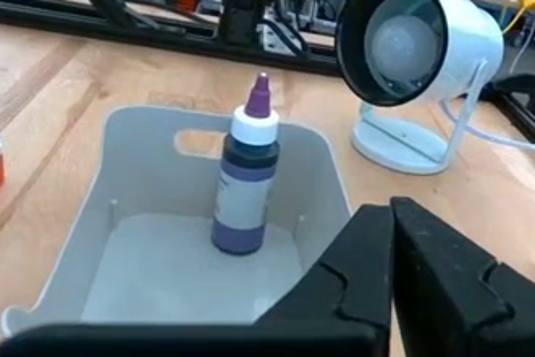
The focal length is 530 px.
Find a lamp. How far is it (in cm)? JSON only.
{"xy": [421, 49], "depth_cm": 45.2}
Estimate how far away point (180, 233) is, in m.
0.348
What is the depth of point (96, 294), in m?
0.290
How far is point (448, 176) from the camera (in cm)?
51.3
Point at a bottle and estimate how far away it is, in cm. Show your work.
Position in the image: (251, 139)
Edges: (221, 158), (275, 168)
Apparent size = sqrt((275 - 221)^2 + (168 - 158)^2) = 55 px
True size ≈ 3.3 cm
Distance from the camera = focal length * true size / apparent size = 530 * 3.3 / 55 = 31.8 cm
